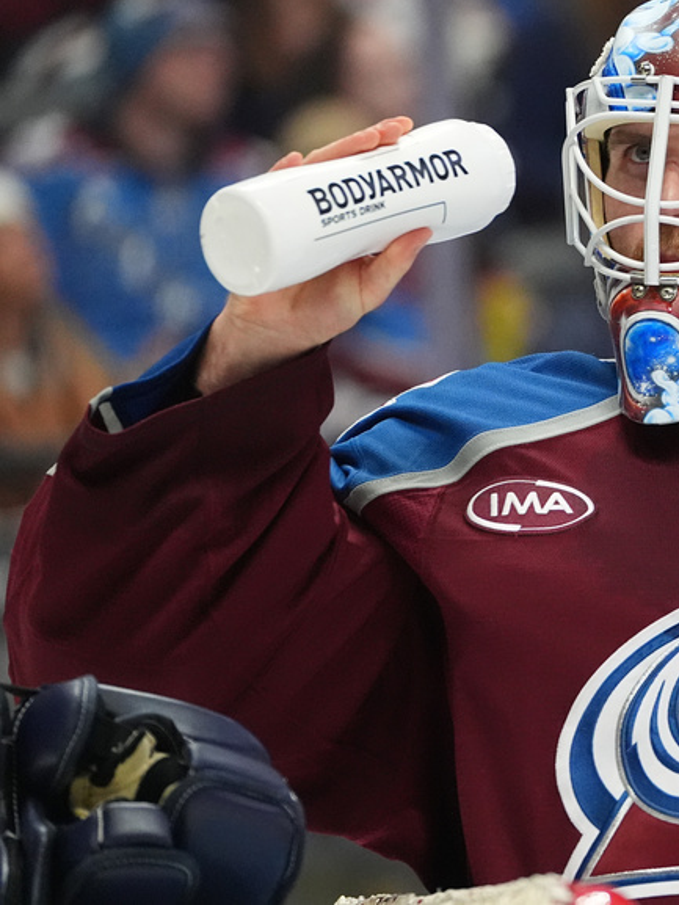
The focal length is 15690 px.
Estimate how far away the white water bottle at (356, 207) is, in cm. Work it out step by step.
Endpoints: (202, 253), (513, 159)
Physical span ≈ 21.4 cm
Span in pixels = √((513 - 202)² + (253 - 159)²) = 325 px
Distance = focal length · physical span / span in pixels = 15690 · 21.4 / 325 = 1033.1 cm
